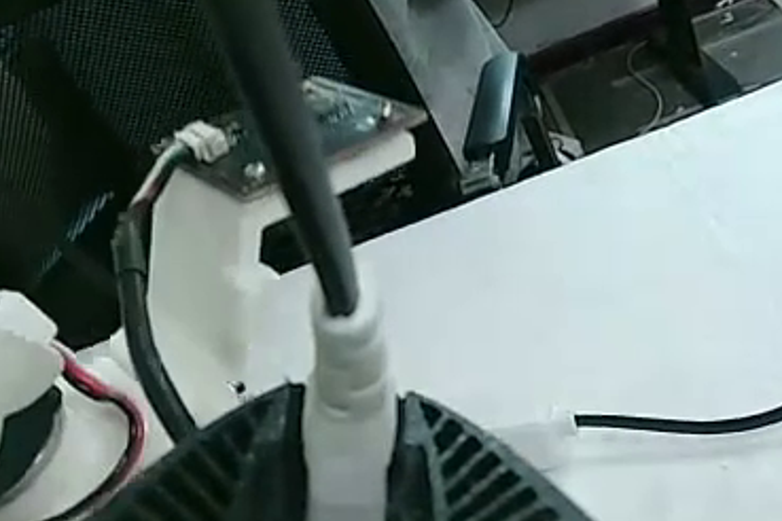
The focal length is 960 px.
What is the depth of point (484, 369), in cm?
39.2
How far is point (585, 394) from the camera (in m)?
0.36
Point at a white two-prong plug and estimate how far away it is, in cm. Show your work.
Position in the image: (350, 354)
Endpoints: (301, 426), (395, 426)
Apparent size = 395 - 301 = 94 px
Actual size ≈ 1.2 cm
Depth = focal length · actual size / apparent size = 960 · 1.2 / 94 = 12.3 cm
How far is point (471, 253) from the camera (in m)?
0.46
